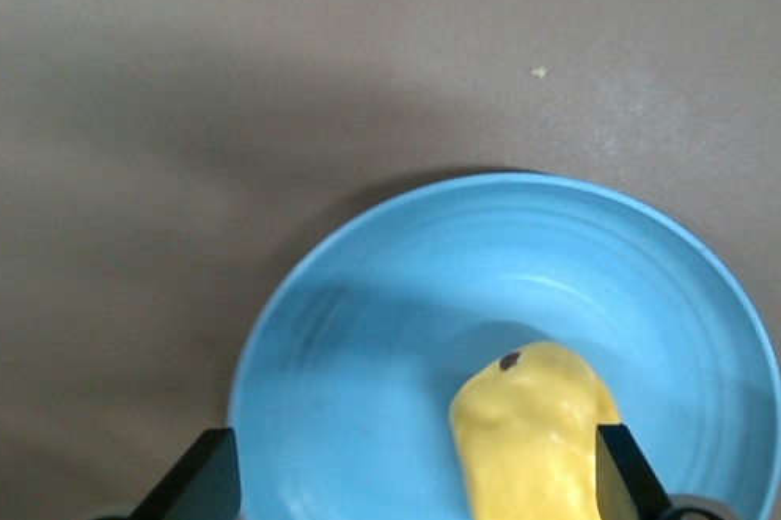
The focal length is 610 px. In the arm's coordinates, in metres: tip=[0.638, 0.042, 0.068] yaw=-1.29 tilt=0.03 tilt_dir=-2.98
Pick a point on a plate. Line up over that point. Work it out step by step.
Plate: pixel (473, 267)
Where the gripper would land: (428, 352)
Gap right in the picture ~ 0.017 m
Gap up in the picture ~ 0.033 m
Picture right, in the arm's axes = (cos(yaw), sin(yaw)) = (cos(-1.29), sin(-1.29)) = (0.277, -0.961)
Picture up, in the arm's axes = (-sin(yaw), cos(yaw)) = (0.961, 0.277)
Move = gap right * picture right + gap up * picture up = 0.017 * (0.277, -0.961) + 0.033 * (0.961, 0.277) = (0.036, -0.007) m
Target = tip + move = (0.638, 0.042) + (0.036, -0.007) = (0.674, 0.035) m
Distance to move = sqrt(0.036**2 + (-0.007)**2) = 0.037 m
Already lined up (within 0.02 m)? 0.037 >= 0.02, so no
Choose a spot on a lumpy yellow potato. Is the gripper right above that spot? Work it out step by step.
Lumpy yellow potato: pixel (525, 417)
Where the gripper would land: (428, 352)
Gap right in the picture ~ 0.032 m
Gap up in the picture ~ -0.005 m
Picture right, in the arm's axes = (cos(yaw), sin(yaw)) = (cos(-1.29), sin(-1.29)) = (0.277, -0.961)
Picture up, in the arm's axes = (-sin(yaw), cos(yaw)) = (0.961, 0.277)
Move = gap right * picture right + gap up * picture up = 0.032 * (0.277, -0.961) + (-0.005) * (0.961, 0.277) = (0.004, -0.032) m
Target = tip + move = (0.638, 0.042) + (0.004, -0.032) = (0.642, 0.010) m
Distance to move = sqrt(0.004**2 + (-0.032)**2) = 0.032 m
Lined up (within 0.02 m)? 0.032 >= 0.02, so no
